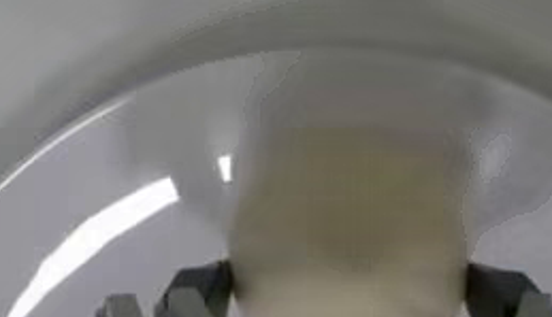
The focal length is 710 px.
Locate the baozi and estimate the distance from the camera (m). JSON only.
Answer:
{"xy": [346, 220], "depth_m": 0.233}

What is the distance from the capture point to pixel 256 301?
23.3 cm

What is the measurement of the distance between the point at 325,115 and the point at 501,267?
0.275 ft

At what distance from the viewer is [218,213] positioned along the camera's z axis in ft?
0.82

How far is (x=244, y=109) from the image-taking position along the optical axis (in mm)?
238

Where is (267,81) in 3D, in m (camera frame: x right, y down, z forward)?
(-0.003, -0.026, 0.235)

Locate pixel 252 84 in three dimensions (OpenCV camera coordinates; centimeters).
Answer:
(-0.7, -2.5, 23.5)

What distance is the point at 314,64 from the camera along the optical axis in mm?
234

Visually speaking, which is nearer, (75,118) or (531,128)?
(531,128)

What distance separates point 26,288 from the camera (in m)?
0.25

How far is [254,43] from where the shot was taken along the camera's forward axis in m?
0.26

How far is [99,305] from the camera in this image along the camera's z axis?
0.25 meters

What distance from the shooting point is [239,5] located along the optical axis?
259 millimetres

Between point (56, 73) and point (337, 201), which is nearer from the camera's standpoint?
point (337, 201)

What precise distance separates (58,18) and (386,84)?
0.402 ft

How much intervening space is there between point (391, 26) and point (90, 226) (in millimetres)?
128

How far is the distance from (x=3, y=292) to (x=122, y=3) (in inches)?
4.29
